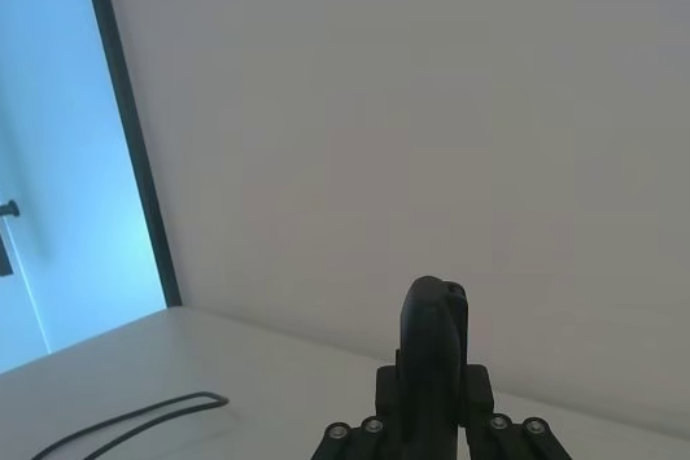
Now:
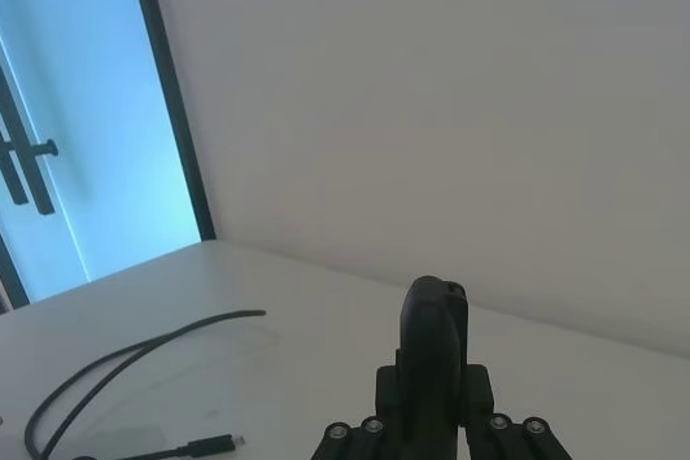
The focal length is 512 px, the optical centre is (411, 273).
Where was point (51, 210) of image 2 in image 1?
[9, 271]
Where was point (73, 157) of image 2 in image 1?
[34, 217]
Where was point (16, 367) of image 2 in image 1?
out of view
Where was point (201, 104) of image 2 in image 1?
[170, 177]
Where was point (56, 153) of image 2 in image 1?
[17, 214]
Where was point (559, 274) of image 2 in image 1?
[513, 345]
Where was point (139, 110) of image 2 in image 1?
[106, 177]
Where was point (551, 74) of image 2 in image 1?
[498, 165]
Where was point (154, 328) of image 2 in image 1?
[117, 405]
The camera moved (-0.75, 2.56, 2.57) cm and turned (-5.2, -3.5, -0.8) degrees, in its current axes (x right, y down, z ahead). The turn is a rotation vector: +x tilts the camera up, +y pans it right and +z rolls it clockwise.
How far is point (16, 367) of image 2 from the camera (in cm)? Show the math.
Same point in image 1: out of view, so can't triangulate
Depth: about 44.2 cm
